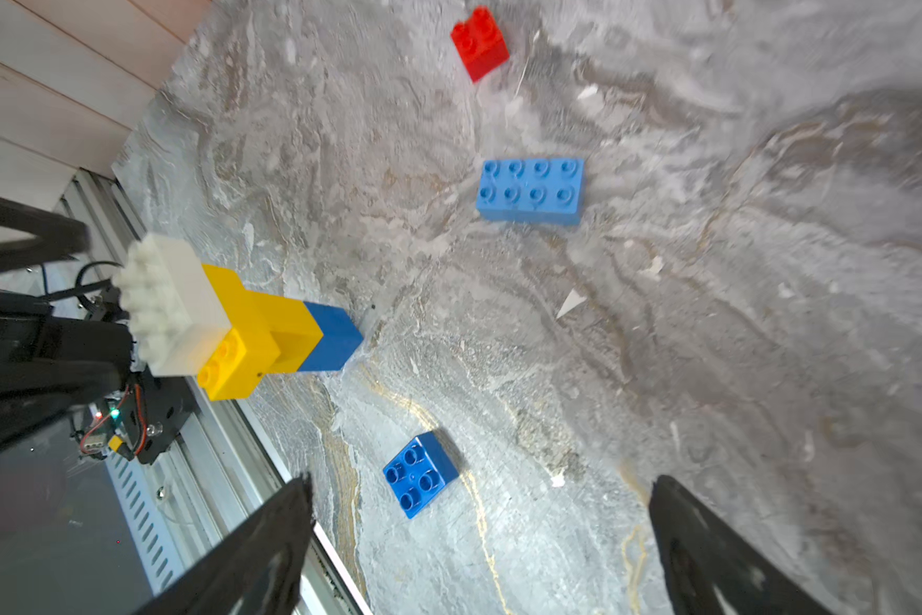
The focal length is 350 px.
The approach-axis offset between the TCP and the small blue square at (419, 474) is 0.08 meters.
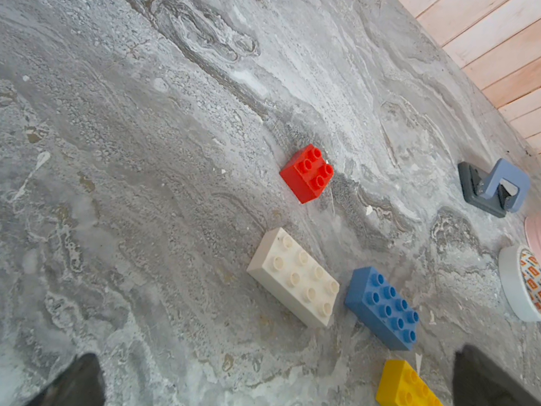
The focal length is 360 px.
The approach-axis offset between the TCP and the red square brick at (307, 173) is 0.19 meters.
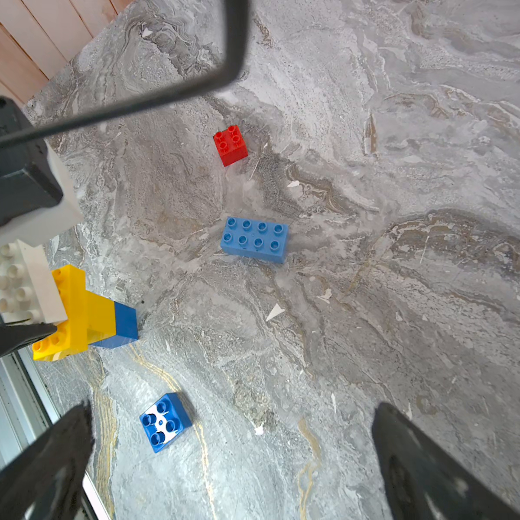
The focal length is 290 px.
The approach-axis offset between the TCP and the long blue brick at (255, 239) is 0.20 meters.
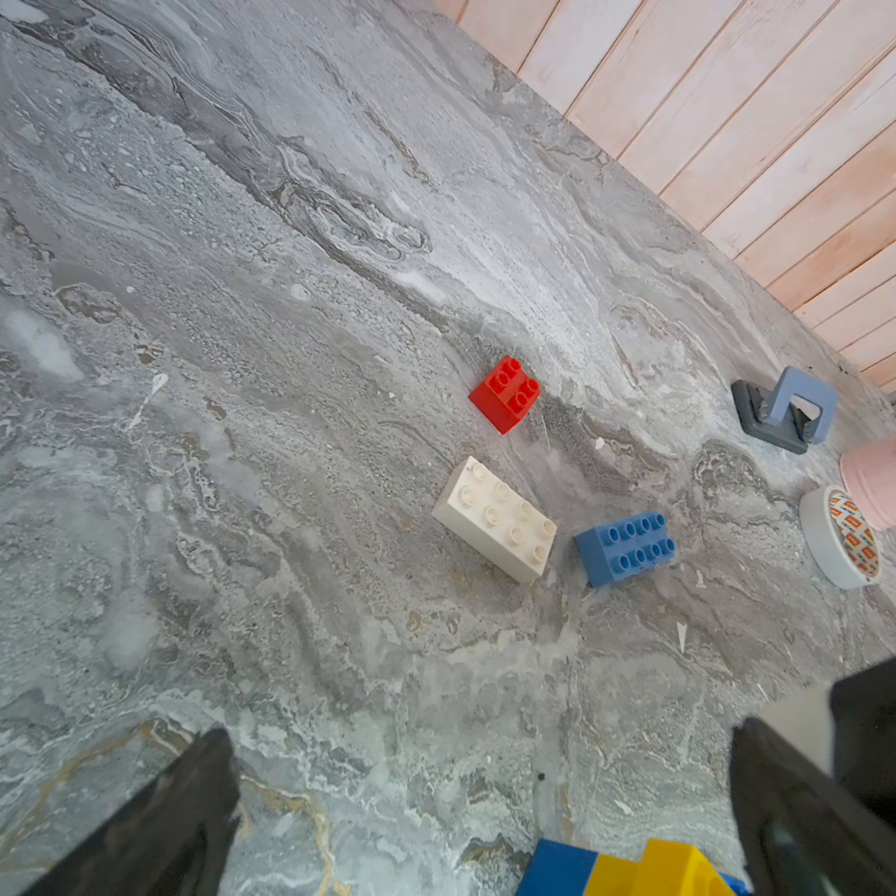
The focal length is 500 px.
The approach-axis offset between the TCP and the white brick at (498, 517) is 0.16 meters.
